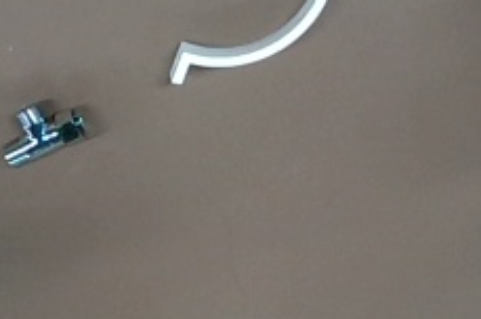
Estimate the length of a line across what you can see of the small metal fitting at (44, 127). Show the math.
Real size ≈ 5.8 cm
Opposite edges: (7, 144), (78, 112)
Size in pixels = √((78 - 7)² + (144 - 112)²) = 78 px
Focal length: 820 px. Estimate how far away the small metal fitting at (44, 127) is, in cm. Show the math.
Depth = focal length × real size / size in pixels = 820 × 5.8 / 78 = 61.0 cm
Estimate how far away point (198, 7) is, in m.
0.576
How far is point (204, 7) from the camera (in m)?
0.576
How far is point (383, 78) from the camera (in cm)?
59.4
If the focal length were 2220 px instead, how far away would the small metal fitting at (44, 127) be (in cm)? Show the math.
Depth = focal length × real size / size in pixels = 2220 × 5.8 / 78 = 165.1 cm
